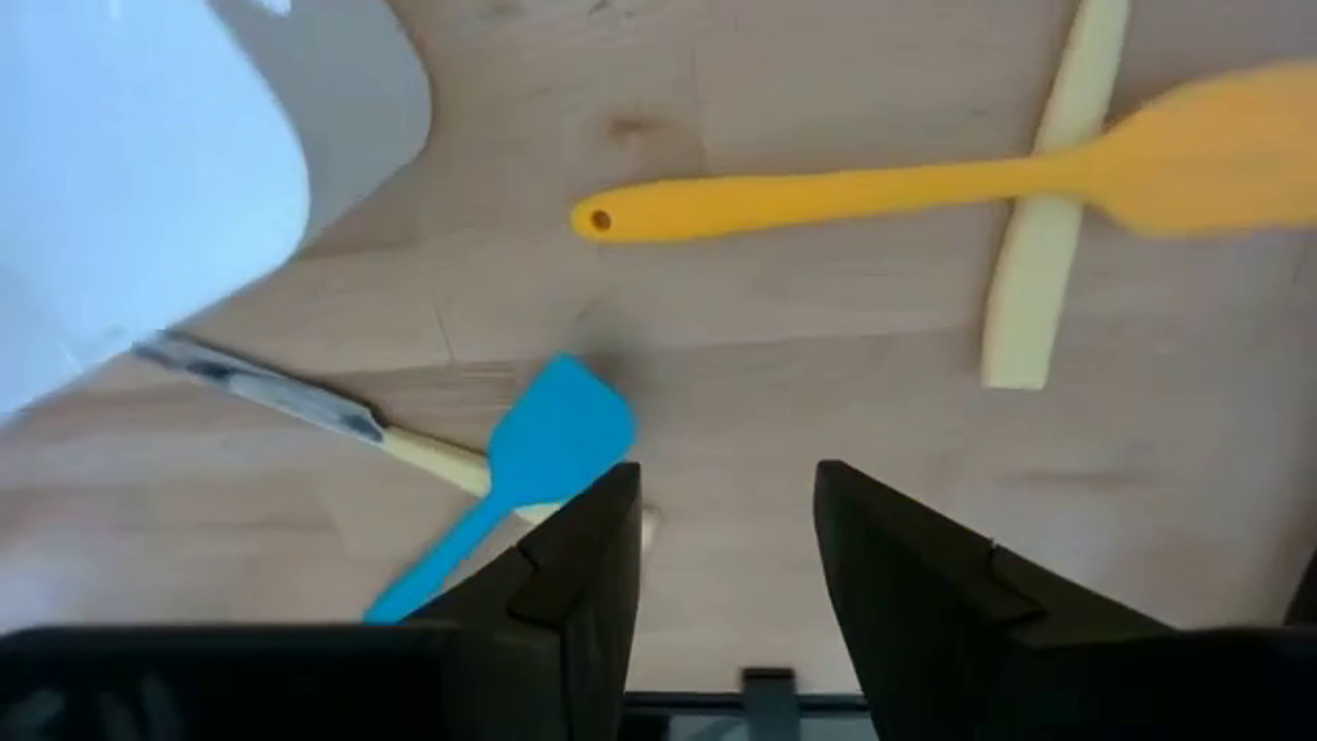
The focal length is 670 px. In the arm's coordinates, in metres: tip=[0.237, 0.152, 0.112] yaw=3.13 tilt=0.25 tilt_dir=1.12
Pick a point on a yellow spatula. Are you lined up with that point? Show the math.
Yellow spatula: pixel (904, 190)
Spot straight below the gripper: (735, 233)
Error right in the image ~ 0.045 m
Error up in the image ~ 0.019 m
Image right, in the arm's axes = (cos(yaw), sin(yaw)) = (cos(3.13), sin(3.13)) = (-1.000, 0.012)
Image up, in the arm's axes = (-sin(yaw), cos(yaw)) = (-0.012, -1.000)
Move = error right * image right + error up * image up = 0.045 * (-1.000, 0.012) + 0.019 * (-0.012, -1.000) = (-0.045, -0.018) m
Target = tip + move = (0.237, 0.152) + (-0.045, -0.018) = (0.192, 0.134) m
Distance to move = sqrt((-0.045)**2 + (-0.018)**2) = 0.048 m
Lined up (within 0.02 m)? 0.048 >= 0.02, so no
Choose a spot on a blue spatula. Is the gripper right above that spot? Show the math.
Blue spatula: pixel (540, 447)
Spot straight below the gripper: (735, 233)
Error right in the image ~ -0.061 m
Error up in the image ~ -0.068 m
Image right, in the arm's axes = (cos(yaw), sin(yaw)) = (cos(3.13), sin(3.13)) = (-1.000, 0.012)
Image up, in the arm's axes = (-sin(yaw), cos(yaw)) = (-0.012, -1.000)
Move = error right * image right + error up * image up = -0.061 * (-1.000, 0.012) + (-0.068) * (-0.012, -1.000) = (0.062, 0.067) m
Target = tip + move = (0.237, 0.152) + (0.062, 0.067) = (0.299, 0.219) m
Distance to move = sqrt(0.062**2 + 0.067**2) = 0.091 m
Lined up (within 0.02 m)? 0.091 >= 0.02, so no
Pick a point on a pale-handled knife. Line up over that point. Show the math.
Pale-handled knife: pixel (270, 387)
Spot straight below the gripper: (735, 233)
Error right in the image ~ -0.169 m
Error up in the image ~ -0.064 m
Image right, in the arm's axes = (cos(yaw), sin(yaw)) = (cos(3.13), sin(3.13)) = (-1.000, 0.012)
Image up, in the arm's axes = (-sin(yaw), cos(yaw)) = (-0.012, -1.000)
Move = error right * image right + error up * image up = -0.169 * (-1.000, 0.012) + (-0.064) * (-0.012, -1.000) = (0.170, 0.062) m
Target = tip + move = (0.237, 0.152) + (0.170, 0.062) = (0.407, 0.214) m
Distance to move = sqrt(0.170**2 + 0.062**2) = 0.181 m
Lined up already (within 0.02 m)? 0.181 >= 0.02, so no
